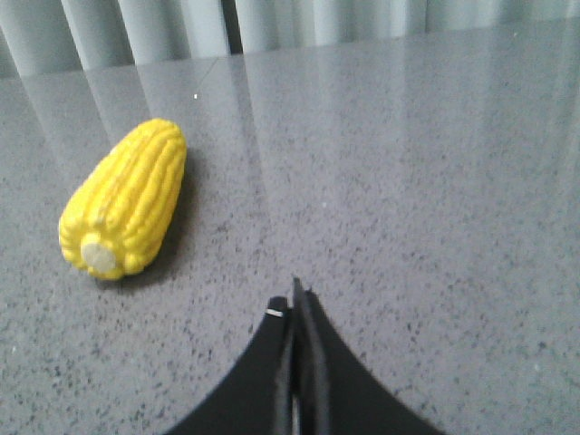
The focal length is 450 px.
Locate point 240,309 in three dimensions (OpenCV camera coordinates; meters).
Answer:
(-0.022, 0.049, 0.215)

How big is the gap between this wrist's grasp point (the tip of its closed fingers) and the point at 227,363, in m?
0.08

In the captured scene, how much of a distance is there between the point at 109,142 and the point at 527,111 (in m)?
0.38

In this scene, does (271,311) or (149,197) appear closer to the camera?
(271,311)

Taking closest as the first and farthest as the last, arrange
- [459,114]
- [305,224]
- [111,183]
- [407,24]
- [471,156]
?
[111,183]
[305,224]
[471,156]
[459,114]
[407,24]

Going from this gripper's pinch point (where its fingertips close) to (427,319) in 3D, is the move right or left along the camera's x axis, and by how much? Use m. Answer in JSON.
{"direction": "right", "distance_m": 0.058}

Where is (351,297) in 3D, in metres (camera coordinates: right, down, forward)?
(0.031, 0.043, 0.213)

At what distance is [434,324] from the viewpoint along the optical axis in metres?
0.19

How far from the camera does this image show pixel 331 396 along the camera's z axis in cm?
7.0

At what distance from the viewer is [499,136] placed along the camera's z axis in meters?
0.34

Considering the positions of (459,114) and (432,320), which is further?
(459,114)

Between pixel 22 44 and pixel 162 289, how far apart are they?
670 millimetres

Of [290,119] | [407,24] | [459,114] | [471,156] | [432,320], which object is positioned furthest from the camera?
[407,24]

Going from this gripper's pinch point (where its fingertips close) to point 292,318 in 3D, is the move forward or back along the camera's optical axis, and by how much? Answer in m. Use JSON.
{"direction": "back", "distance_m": 0.018}

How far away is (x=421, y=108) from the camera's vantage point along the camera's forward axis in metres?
0.41

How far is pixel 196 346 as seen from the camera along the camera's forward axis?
198mm

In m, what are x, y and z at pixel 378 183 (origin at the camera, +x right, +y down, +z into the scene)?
(0.062, -0.016, 0.304)

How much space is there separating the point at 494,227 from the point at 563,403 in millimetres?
109

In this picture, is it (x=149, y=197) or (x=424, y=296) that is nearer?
(x=424, y=296)

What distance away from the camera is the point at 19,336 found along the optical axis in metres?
0.22

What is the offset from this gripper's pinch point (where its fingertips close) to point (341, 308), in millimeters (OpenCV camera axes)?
(22, 15, 91)

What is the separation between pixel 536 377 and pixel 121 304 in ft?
0.62

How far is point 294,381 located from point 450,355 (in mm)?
113

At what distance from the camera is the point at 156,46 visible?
71.7cm

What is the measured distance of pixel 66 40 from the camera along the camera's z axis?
72.6 centimetres

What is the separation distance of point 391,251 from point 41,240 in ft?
0.72

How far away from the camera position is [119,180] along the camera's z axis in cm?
24.2
